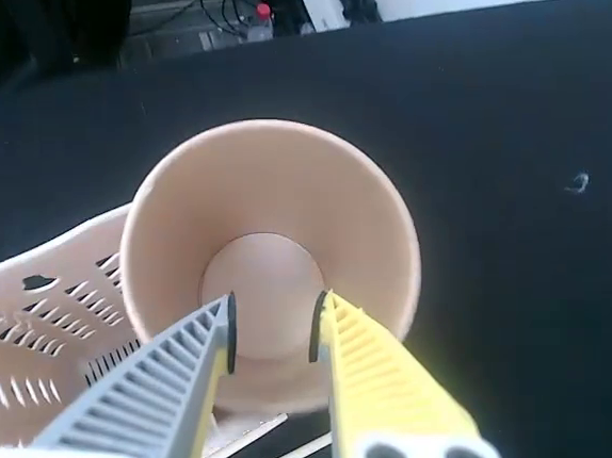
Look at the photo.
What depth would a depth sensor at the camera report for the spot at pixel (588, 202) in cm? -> 35.9
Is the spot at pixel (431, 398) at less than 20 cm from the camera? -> Yes
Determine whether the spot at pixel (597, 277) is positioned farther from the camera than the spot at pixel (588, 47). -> No
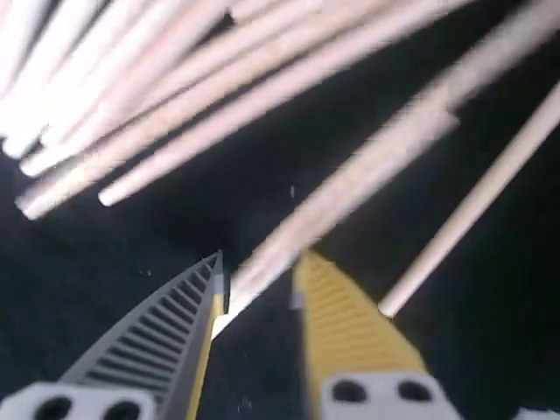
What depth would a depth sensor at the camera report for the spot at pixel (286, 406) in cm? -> 15.7
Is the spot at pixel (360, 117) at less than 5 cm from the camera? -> No
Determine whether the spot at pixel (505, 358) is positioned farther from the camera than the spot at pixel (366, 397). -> Yes
